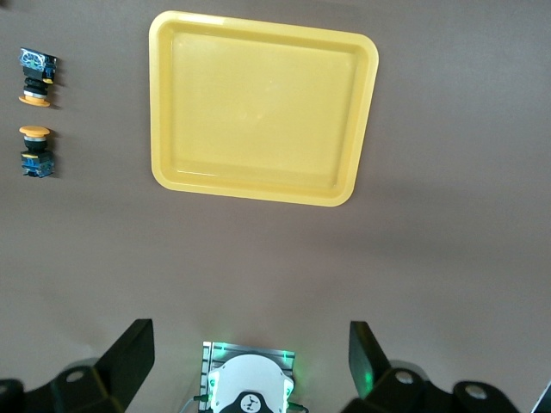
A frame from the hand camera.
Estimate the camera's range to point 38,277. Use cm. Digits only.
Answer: 64.8
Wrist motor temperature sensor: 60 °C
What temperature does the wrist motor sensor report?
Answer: The wrist motor sensor reports 60 °C.
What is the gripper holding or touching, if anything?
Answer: The gripper isn't holding or touching anything.
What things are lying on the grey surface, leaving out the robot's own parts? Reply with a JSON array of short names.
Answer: ["yellow tray", "small black and blue parts with orange discs"]
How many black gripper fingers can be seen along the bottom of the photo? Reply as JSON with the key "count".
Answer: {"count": 2}
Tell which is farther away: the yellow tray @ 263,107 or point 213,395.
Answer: point 213,395
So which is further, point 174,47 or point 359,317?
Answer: point 359,317
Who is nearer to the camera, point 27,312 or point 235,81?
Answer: point 235,81
